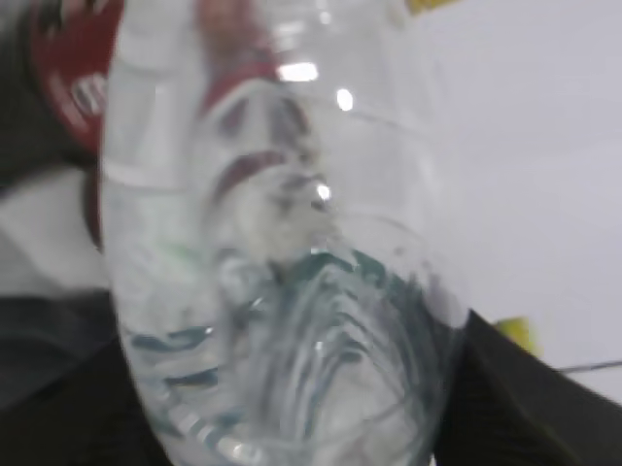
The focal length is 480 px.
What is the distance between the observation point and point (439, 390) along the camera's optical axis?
3.94 inches

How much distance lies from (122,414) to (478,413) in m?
0.056

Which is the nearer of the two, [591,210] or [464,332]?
[464,332]

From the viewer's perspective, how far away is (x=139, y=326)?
0.306 ft

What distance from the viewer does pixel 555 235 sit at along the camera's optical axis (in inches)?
13.34

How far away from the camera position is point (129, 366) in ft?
0.264

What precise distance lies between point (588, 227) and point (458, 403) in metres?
0.293

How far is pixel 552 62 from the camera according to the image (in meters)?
0.325

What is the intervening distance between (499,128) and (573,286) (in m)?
0.123

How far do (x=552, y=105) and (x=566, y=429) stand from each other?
31.4 cm

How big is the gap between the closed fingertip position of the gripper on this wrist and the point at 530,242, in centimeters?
27.3

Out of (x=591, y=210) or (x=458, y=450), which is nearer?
(x=458, y=450)

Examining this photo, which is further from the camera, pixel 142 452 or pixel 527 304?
pixel 527 304

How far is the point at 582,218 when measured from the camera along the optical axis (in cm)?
33.1

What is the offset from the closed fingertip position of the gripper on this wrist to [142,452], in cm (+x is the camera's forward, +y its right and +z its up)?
(-3.9, -2.8, -1.5)

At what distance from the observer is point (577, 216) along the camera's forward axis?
0.333m

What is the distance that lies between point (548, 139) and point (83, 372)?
1.081 ft

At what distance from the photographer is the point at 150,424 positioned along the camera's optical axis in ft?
0.280

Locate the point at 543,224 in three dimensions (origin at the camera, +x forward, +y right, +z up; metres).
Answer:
(0.340, 0.163, -0.007)

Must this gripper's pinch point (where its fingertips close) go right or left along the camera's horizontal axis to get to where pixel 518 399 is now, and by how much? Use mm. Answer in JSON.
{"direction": "right", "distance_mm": 31}

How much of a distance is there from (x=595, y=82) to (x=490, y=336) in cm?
30.0

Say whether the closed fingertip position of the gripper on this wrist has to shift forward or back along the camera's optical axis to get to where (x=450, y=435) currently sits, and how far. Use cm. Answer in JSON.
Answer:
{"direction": "back", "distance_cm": 2.6}

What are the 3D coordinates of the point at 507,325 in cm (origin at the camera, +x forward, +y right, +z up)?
(28.3, 11.5, -6.5)

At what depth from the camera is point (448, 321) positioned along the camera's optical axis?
96 millimetres

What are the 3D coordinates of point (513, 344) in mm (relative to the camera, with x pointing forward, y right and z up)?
(86, 36, -23)
